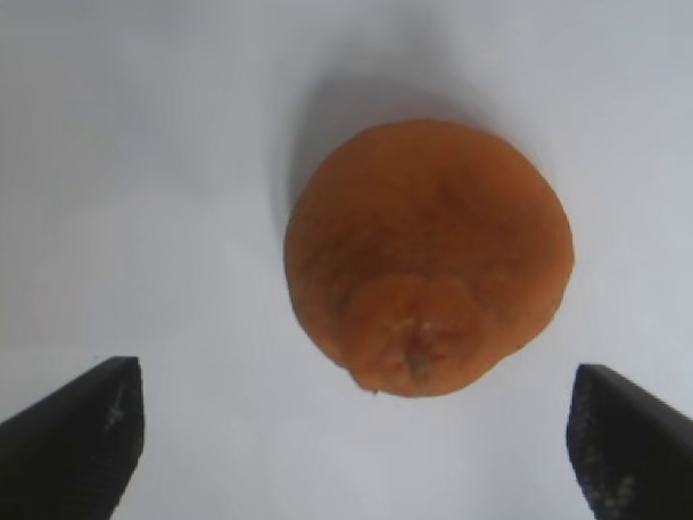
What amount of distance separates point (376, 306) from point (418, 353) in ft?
0.050

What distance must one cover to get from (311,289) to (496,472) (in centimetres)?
12.1

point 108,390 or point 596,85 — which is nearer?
point 108,390

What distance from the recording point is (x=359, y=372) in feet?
0.490

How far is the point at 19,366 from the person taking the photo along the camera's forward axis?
0.248 meters

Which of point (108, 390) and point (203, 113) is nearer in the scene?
point (108, 390)

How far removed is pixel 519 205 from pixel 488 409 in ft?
0.304

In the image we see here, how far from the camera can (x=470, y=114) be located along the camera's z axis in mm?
190

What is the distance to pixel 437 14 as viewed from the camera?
183 millimetres

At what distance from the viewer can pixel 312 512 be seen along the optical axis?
251 millimetres

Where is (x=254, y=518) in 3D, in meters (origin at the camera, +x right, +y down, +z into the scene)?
(-0.040, 0.111, 0.256)

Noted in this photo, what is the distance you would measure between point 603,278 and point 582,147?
46 mm

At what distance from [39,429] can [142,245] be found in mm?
140

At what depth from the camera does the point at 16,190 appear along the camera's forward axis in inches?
8.77

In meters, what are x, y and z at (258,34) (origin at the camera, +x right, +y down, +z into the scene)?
(-0.029, -0.075, 0.193)

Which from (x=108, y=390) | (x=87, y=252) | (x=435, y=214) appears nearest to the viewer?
(x=108, y=390)

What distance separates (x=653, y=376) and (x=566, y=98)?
0.339 feet

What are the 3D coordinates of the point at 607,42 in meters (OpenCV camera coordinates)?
(0.080, -0.067, 0.179)

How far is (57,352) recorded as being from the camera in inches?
9.57

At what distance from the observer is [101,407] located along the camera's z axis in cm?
10.3

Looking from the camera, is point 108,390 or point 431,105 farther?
point 431,105

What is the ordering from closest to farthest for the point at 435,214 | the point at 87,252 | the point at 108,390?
1. the point at 108,390
2. the point at 435,214
3. the point at 87,252

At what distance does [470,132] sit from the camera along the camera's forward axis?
0.179 m
